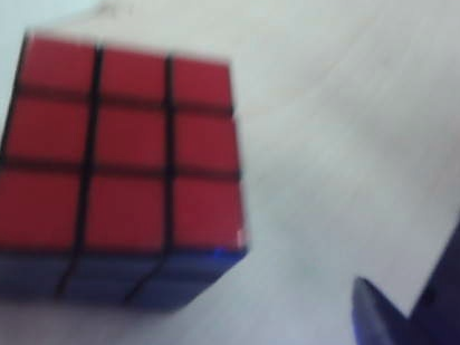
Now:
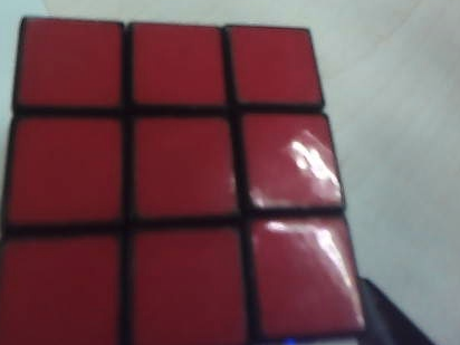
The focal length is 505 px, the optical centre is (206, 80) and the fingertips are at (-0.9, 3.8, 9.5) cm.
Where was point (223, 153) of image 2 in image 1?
[159, 135]
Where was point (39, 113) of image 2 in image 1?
[32, 93]
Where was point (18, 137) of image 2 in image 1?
[18, 104]
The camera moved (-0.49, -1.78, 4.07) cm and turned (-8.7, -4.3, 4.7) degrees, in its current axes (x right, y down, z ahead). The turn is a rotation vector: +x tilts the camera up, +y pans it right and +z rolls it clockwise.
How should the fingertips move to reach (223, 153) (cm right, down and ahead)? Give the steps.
In image 1: (159, 135)
Lens distortion: small
Without the rotation = (159, 135) rotated by (8.7, 4.3, -4.7) degrees = (199, 60)
Parallax in y = 60 - 153 = -93 px
Pixels from centre = 60 - 80 = -20 px
Depth = (focal length · move down - pixels from centre · move ahead) / parallax = (505 · (-1.78) - (-20) · 4.07) / (-93) = (-898.9 - (-81.4)) / (-93) = -817.5 / (-93) = 8.8 cm
Right of the camera = (x - centre x) · depth / focal length = (223 - 206) · 8.8 / 505 = 0.3 cm
Down from the camera = (y - centre y) · depth / focal length = (153 - 80) · 8.8 / 505 = 1.3 cm
From the fingertips = (right, down, depth) - fingertips = (0.3, 1.3, 8.8) - (-0.9, 3.8, 9.5) = (1.2, -2.5, -0.7) cm
Between the fingers? no
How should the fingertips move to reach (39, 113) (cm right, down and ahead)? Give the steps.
In image 1: (32, 93)
Lens distortion: small
Without the rotation = (32, 93) rotated by (8.7, 4.3, -4.7) degrees = (71, 29)
Parallax in y = 29 - 113 = -84 px
Pixels from centre = 29 - 80 = -51 px
Depth = (focal length · move down - pixels from centre · move ahead) / parallax = (505 · (-1.78) - (-51) · 4.07) / (-84) = (-898.9 - (-207.57)) / (-84) = -691.33 / (-84) = 8.2 cm
Right of the camera = (x - centre x) · depth / focal length = (39 - 206) · 8.2 / 505 = -2.7 cm
Down from the camera = (y - centre y) · depth / focal length = (113 - 80) · 8.2 / 505 = 0.5 cm
From the fingertips = (right, down, depth) - fingertips = (-2.7, 0.5, 8.2) - (-0.9, 3.8, 9.5) = (-1.8, -3.3, -1.3) cm
Between the fingers? no
